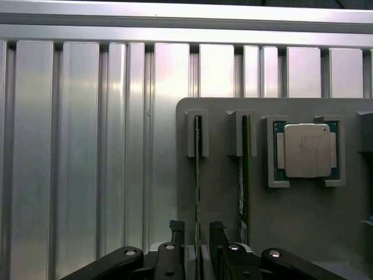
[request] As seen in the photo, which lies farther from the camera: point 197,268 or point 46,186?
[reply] point 46,186
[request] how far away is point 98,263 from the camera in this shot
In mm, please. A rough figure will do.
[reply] 91
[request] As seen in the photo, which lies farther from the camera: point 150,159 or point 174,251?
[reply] point 150,159
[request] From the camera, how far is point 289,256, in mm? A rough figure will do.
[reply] 98
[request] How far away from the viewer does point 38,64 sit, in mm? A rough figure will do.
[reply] 197
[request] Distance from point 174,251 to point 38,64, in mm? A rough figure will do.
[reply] 194
